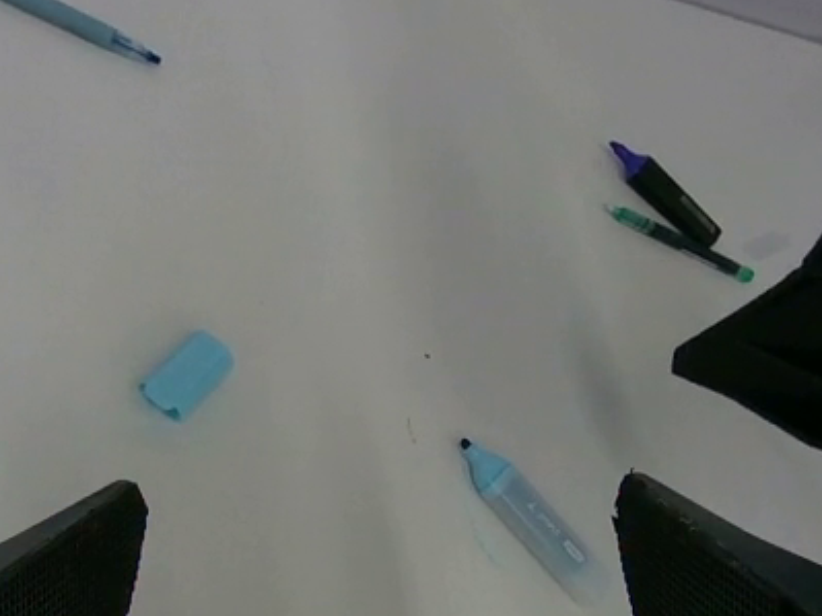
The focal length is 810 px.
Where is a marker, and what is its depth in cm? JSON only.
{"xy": [652, 184], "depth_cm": 54.4}
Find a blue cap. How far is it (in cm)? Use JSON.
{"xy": [198, 365], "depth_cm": 35.2}
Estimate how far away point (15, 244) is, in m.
0.36
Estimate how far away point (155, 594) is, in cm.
31.9
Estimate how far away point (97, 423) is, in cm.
33.8
